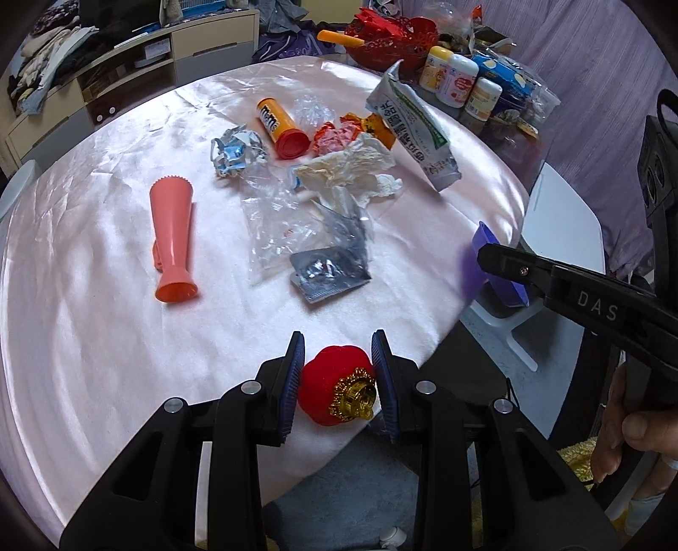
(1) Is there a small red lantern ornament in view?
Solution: yep
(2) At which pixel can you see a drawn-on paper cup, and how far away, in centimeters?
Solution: I don't see the drawn-on paper cup anywhere in the frame.
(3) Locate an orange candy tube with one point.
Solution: <282, 127>
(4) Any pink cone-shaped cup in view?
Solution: yep
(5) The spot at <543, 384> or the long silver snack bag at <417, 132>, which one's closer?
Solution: the long silver snack bag at <417, 132>
